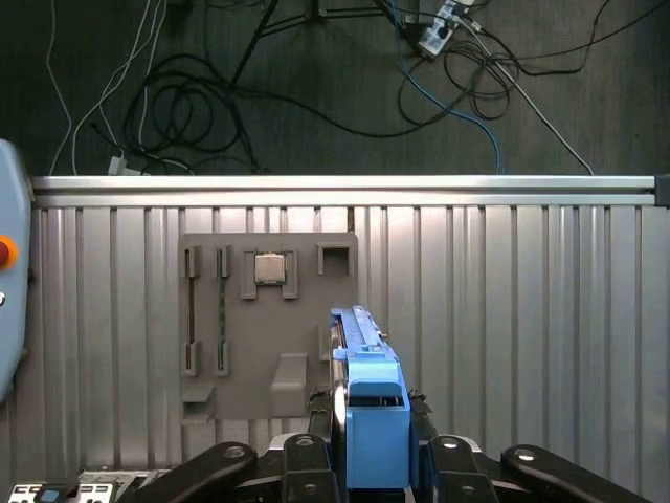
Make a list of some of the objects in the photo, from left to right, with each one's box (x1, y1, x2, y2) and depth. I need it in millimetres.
1. white power strip: [108, 156, 142, 176]; 1262 mm
2. black cable: [122, 54, 259, 169]; 1308 mm
3. silver square chip: [255, 254, 286, 284]; 467 mm
4. white power strip: [418, 0, 475, 59]; 1312 mm
5. black cable: [443, 40, 514, 121]; 1344 mm

